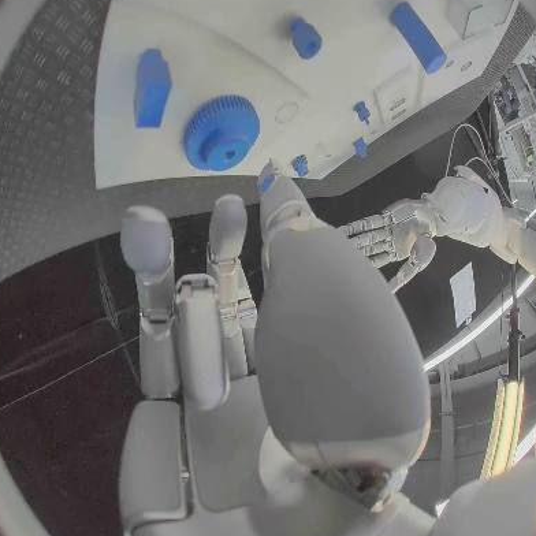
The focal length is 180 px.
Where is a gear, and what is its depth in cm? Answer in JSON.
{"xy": [220, 131], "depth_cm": 10.7}
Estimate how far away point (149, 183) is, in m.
0.135
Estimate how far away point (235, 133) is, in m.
0.113
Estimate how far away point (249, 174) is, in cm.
22.5
